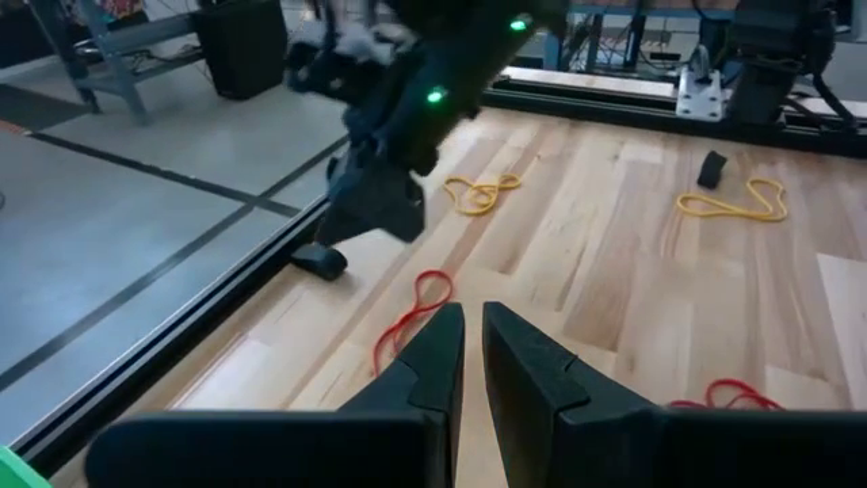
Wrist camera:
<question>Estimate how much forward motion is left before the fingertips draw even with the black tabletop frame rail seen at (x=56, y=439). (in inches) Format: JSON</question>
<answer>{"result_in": 3.9}</answer>
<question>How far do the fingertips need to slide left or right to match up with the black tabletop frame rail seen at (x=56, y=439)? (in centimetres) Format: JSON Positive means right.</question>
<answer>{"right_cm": -22.8}</answer>
